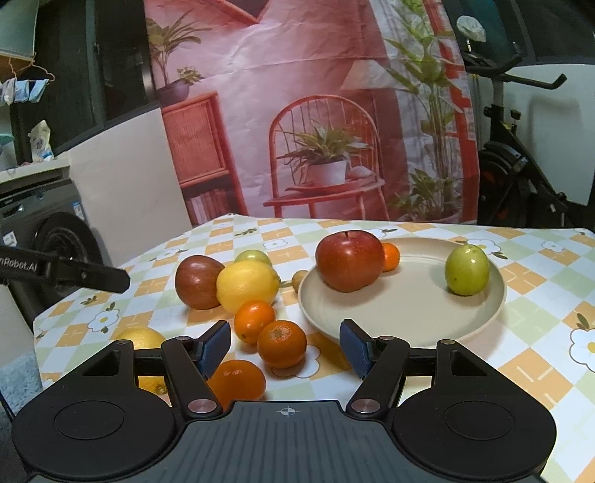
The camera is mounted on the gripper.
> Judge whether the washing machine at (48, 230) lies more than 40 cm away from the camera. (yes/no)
yes
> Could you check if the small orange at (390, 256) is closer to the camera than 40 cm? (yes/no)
yes
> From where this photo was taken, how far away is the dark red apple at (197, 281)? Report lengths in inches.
11.3 in
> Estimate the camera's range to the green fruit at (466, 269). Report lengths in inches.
8.1 in
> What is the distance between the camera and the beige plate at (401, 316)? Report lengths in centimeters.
22.6 cm
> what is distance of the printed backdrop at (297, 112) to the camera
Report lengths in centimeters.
86.4 cm
